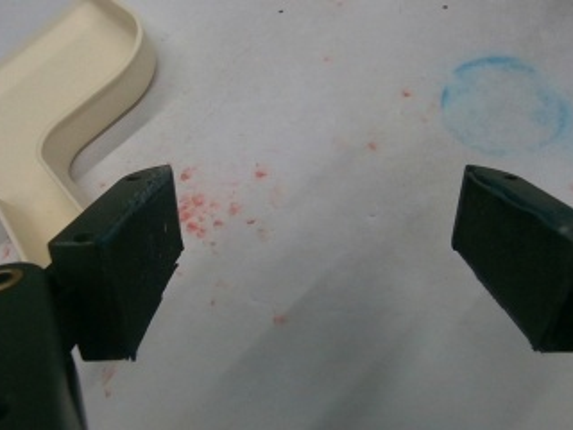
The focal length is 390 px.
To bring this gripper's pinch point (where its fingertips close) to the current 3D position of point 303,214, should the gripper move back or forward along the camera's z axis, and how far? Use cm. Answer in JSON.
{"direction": "forward", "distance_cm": 3.9}

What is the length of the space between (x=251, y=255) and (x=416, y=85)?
9.9 cm

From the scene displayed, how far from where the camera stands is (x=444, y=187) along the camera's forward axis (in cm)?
14.0

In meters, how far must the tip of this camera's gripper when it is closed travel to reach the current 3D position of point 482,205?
0.042

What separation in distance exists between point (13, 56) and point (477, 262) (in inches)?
10.18

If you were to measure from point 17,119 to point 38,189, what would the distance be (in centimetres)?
5.1

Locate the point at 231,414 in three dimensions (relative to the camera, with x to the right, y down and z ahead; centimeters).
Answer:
(-1.7, 6.2, 12.1)

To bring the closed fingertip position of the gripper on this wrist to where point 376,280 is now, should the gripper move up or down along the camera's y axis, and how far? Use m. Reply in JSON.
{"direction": "down", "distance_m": 0.027}

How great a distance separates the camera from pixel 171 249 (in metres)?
0.102

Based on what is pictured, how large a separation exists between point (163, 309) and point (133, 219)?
0.227 feet

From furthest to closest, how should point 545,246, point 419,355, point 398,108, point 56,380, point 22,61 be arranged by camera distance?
point 22,61 > point 398,108 > point 419,355 > point 545,246 > point 56,380

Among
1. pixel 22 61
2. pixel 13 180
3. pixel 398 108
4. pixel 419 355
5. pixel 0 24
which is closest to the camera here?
pixel 419 355

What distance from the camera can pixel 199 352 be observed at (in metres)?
0.132

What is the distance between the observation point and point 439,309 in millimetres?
122

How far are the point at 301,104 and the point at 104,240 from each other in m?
0.119

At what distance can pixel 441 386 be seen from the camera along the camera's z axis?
11.3cm

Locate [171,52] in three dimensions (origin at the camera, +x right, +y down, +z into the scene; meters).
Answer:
(-0.060, -0.084, 0.202)

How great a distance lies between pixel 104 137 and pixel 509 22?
0.624 feet

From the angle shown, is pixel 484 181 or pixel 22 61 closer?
pixel 484 181

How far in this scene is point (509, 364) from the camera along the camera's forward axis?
0.112 m

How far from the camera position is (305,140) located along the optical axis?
0.161m

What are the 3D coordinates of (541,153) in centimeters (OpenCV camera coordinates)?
(9.3, -2.2, 13.8)

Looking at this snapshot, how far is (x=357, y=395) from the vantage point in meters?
0.117

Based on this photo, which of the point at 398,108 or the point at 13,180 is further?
the point at 13,180

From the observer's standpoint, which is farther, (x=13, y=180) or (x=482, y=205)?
(x=13, y=180)

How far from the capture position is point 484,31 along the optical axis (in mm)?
167

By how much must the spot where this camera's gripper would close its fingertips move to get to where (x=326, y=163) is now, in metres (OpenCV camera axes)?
(0.008, -0.016, 0.046)
